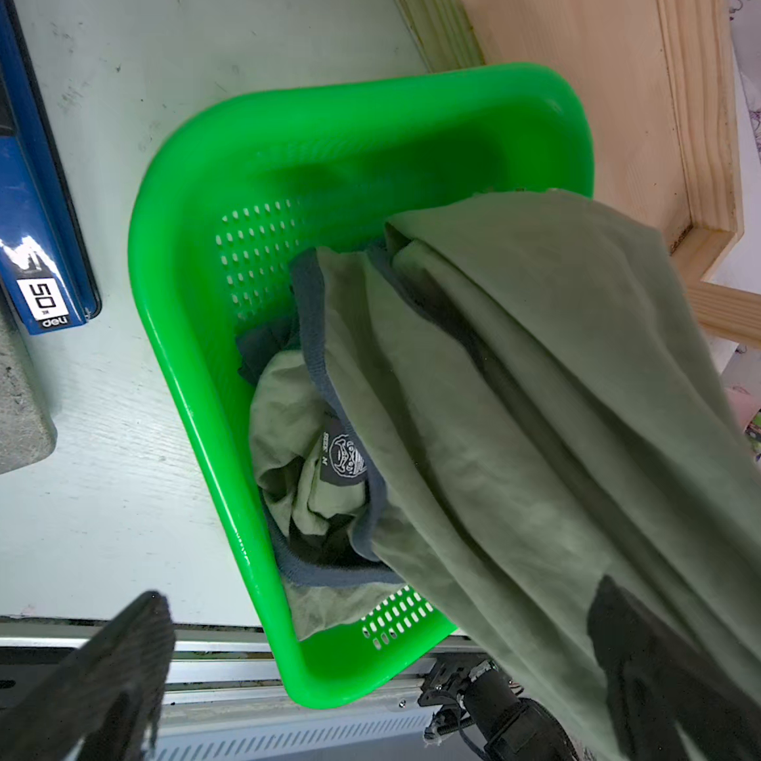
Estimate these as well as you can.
Question: Robot, is the green basket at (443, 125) under 14 cm from your finger tips?
1. Yes
2. No
Answer: 2. No

